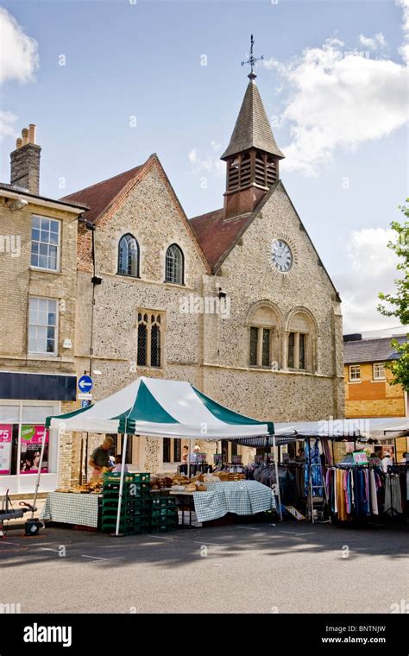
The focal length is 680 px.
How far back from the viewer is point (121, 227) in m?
24.9

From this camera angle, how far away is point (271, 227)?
31.4 metres

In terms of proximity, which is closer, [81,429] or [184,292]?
[81,429]

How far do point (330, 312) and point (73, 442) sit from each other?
15938 millimetres

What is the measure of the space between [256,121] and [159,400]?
22.1 metres

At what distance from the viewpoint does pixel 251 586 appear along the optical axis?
8484 mm

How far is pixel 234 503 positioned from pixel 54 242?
11.3m

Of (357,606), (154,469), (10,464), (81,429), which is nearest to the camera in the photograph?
(357,606)

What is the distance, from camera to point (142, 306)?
82.2 ft

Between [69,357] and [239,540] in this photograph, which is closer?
[239,540]

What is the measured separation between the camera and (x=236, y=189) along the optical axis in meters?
33.2

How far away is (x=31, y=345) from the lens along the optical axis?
21.6m

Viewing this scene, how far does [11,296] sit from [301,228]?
53.9ft

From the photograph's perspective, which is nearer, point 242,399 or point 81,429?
point 81,429

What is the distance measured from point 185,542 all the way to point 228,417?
401 centimetres

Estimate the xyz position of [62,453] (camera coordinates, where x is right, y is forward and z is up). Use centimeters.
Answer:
(-451, 2177, -399)

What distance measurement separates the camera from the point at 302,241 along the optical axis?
3297 centimetres

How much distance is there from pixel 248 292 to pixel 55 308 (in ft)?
32.3

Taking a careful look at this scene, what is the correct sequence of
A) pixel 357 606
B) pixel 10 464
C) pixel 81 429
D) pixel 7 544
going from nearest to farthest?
pixel 357 606, pixel 7 544, pixel 81 429, pixel 10 464

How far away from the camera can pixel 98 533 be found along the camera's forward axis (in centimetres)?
1395

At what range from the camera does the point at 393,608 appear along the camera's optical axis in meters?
7.27

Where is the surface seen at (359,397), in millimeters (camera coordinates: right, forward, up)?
(10209, 45125, -4578)

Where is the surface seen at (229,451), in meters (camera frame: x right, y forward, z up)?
(1.07, 28.80, -5.21)
